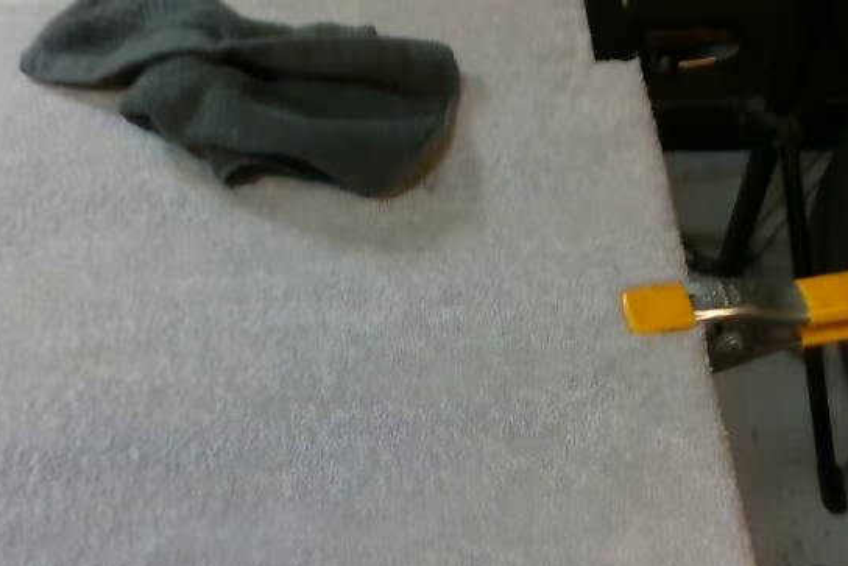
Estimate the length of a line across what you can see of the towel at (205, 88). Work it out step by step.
Real size ≈ 23.4 cm
Endpoints: (21, 57), (449, 130)
Apparent size = √((449 - 21)² + (130 - 57)²) = 434 px
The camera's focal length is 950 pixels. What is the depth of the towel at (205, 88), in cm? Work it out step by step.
Distance = focal length × real size / apparent size = 950 × 23.4 / 434 = 51.2 cm
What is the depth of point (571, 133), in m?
0.506
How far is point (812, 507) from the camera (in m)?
1.002
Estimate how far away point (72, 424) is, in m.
0.419
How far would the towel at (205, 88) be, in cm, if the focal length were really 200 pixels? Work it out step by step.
Distance = focal length × real size / apparent size = 200 × 23.4 / 434 = 10.8 cm
